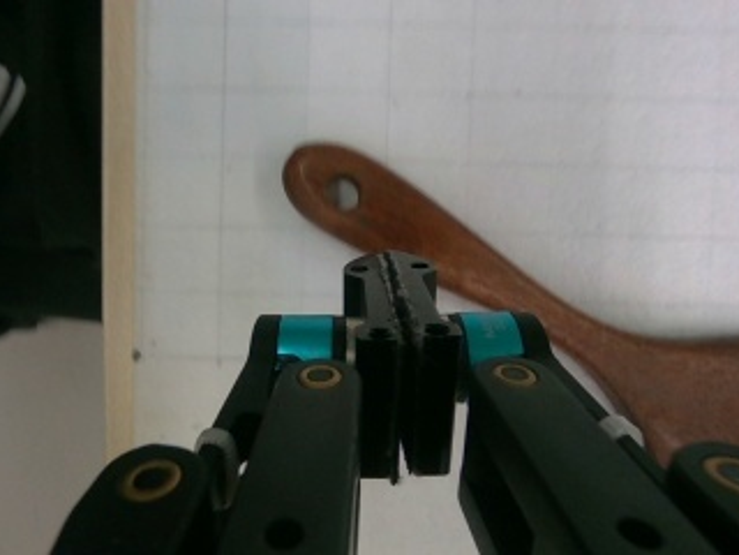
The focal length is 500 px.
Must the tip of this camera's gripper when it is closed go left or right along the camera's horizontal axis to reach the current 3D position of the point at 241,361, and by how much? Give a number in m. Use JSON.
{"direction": "left", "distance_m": 0.039}

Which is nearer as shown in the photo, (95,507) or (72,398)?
(95,507)

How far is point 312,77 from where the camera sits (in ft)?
0.473

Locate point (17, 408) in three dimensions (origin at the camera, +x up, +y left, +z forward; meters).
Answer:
(-0.198, 0.533, 0.718)

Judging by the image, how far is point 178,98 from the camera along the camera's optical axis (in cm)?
14.3

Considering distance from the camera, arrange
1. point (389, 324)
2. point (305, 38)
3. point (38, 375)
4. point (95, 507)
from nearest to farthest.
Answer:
point (95, 507) → point (389, 324) → point (305, 38) → point (38, 375)

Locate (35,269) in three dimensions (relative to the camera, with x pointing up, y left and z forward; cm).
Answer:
(0.6, 23.9, 34.2)

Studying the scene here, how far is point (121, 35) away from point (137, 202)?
4.9cm

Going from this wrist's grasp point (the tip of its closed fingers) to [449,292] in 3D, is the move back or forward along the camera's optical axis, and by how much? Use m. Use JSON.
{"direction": "forward", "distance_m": 0.032}

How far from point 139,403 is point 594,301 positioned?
0.139 meters

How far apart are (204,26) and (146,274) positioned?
0.074 metres

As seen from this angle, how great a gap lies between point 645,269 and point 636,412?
41 mm

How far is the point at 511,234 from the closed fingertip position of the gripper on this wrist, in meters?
0.058

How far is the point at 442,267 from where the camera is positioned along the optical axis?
0.138 m

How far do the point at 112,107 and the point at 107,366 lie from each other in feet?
0.253

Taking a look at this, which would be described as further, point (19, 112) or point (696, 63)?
point (19, 112)

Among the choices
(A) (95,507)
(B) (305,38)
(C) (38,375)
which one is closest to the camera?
(A) (95,507)

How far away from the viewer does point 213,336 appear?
14.7cm

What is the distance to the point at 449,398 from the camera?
74mm

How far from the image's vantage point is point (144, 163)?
143 mm

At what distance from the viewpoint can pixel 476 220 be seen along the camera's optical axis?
0.149m

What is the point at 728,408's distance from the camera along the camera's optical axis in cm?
14.2

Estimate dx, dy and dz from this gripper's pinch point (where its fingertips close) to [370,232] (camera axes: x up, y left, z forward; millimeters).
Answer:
(18, 1, 22)

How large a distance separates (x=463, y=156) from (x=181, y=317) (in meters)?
0.095

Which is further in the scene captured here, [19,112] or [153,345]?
[19,112]

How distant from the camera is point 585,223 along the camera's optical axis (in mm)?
151

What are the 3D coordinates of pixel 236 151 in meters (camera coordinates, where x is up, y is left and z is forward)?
(0.037, 0.039, 0.144)
